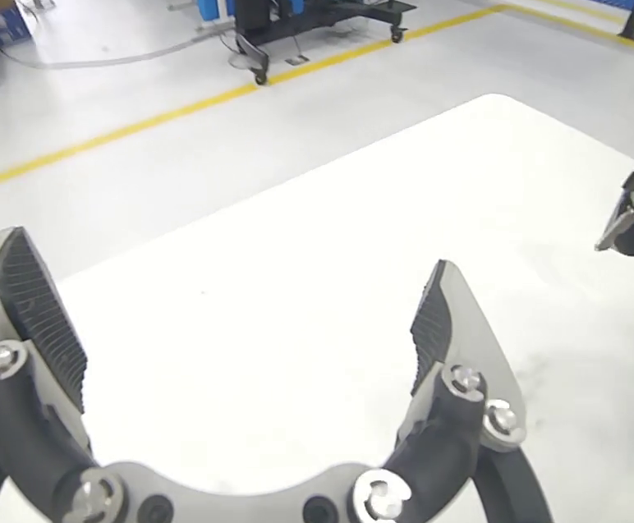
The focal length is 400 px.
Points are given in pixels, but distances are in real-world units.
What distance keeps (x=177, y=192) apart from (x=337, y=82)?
1111 mm

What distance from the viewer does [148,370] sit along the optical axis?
33.7 cm

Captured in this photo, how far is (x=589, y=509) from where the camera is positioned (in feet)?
0.991

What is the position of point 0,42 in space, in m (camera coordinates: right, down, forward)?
(-2.484, -1.748, 2.574)

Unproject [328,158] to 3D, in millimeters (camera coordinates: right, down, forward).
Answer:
(50, -434, 1666)

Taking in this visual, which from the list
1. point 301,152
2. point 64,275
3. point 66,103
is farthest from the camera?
point 66,103

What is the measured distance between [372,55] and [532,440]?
2382 mm

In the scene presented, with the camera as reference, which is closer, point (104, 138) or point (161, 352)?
point (161, 352)

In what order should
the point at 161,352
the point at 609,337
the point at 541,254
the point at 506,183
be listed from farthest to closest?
the point at 506,183, the point at 541,254, the point at 609,337, the point at 161,352

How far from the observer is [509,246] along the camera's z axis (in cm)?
45.5

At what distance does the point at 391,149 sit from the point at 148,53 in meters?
2.573

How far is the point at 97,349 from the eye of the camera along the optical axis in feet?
1.128

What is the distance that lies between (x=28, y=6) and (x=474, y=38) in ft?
12.734

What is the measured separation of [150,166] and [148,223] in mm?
370

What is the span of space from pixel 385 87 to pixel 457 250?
184.3cm

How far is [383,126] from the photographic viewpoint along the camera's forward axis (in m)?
1.824

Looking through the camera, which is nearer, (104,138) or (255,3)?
(104,138)

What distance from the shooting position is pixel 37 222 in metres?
1.406

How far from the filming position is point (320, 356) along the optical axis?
361mm

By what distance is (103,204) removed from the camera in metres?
1.479

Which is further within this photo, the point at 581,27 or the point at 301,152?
the point at 581,27

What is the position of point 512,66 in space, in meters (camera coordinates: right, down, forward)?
(1.037, -1.033, 2.196)

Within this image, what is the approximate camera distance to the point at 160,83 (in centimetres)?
214.2
